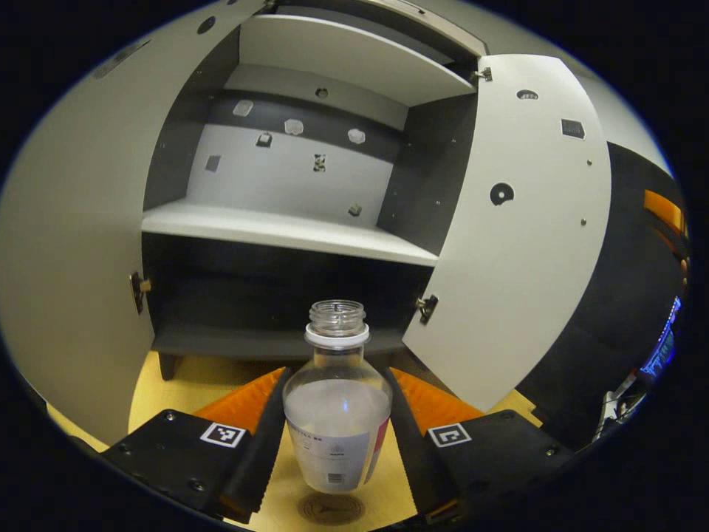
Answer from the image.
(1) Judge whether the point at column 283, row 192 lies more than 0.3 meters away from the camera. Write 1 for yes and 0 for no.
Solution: 1
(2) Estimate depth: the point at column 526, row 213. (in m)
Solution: 0.247 meters.
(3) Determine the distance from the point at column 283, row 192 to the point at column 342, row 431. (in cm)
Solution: 52.2 centimeters.
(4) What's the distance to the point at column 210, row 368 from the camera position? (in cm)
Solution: 34.1 centimeters.
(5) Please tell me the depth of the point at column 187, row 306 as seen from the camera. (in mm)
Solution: 322 millimeters.
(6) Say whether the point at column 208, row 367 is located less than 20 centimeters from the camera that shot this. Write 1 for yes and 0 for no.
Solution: 0
